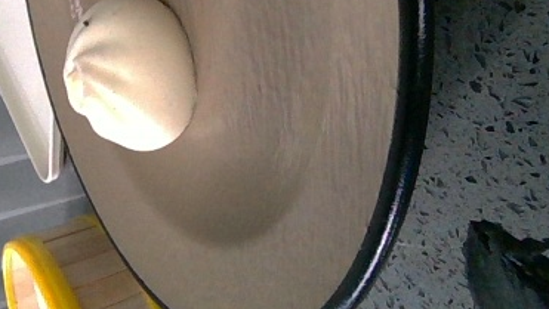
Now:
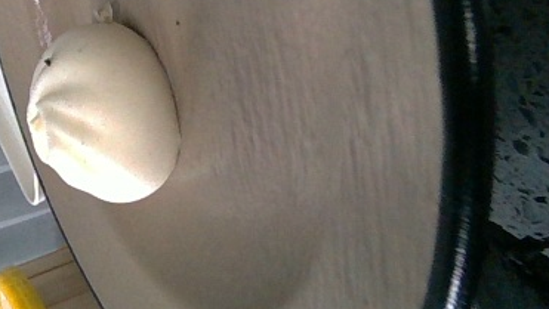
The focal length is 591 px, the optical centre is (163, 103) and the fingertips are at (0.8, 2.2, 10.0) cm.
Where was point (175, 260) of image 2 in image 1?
[188, 201]
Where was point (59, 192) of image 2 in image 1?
[87, 144]
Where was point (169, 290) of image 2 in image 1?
[181, 227]
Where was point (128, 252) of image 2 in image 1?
[146, 197]
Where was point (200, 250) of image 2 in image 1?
[210, 189]
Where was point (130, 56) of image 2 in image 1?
[157, 21]
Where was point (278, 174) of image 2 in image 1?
[280, 114]
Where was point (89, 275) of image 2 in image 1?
[108, 223]
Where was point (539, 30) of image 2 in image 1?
out of view
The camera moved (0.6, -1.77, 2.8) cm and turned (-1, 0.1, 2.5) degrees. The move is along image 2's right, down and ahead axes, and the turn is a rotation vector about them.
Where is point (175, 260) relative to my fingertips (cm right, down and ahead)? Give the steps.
Same point in image 1: (188, 201)
Lens distortion: small
Corrected for the turn = (188, 201) rotated by (1, -0.1, -2.5) degrees = (191, 189)
Parallax in y = 189 - 260 = -71 px
Pixels from centre = 189 - 103 = 86 px
Depth = (focal length * move down - pixels from centre * move ahead) / parallax = (591 * (-1.77) - 86 * 2.8) / (-71) = (-1046.07 - 240.8) / (-71) = -1286.87 / (-71) = 18.1 cm
Right of the camera = (x - centre x) * depth / focal length = (175 - 163) * 18.1 / 591 = 0.4 cm
Down from the camera = (y - centre y) * depth / focal length = (260 - 103) * 18.1 / 591 = 4.8 cm
From the fingertips = (right, down, depth) - fingertips = (0.4, 4.8, 18.1) - (0.8, 2.2, 10.0) = (-0.4, 2.6, 8.1) cm
Between the fingers? no
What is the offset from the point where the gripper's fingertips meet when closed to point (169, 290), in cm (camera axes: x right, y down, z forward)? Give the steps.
Same point in image 1: (181, 227)
Lens distortion: small
Corrected for the turn = (181, 227) rotated by (1, -0.1, -2.5) degrees = (185, 215)
Parallax in y = 215 - 290 = -75 px
Pixels from centre = 215 - 103 = 112 px
Depth = (focal length * move down - pixels from centre * move ahead) / parallax = (591 * (-1.77) - 112 * 2.8) / (-75) = (-1046.07 - 313.6) / (-75) = -1359.67 / (-75) = 18.1 cm
Right of the camera = (x - centre x) * depth / focal length = (169 - 163) * 18.1 / 591 = 0.2 cm
Down from the camera = (y - centre y) * depth / focal length = (290 - 103) * 18.1 / 591 = 5.7 cm
From the fingertips = (right, down, depth) - fingertips = (0.2, 5.7, 18.1) - (0.8, 2.2, 10.0) = (-0.6, 3.5, 8.1) cm
Between the fingers? no
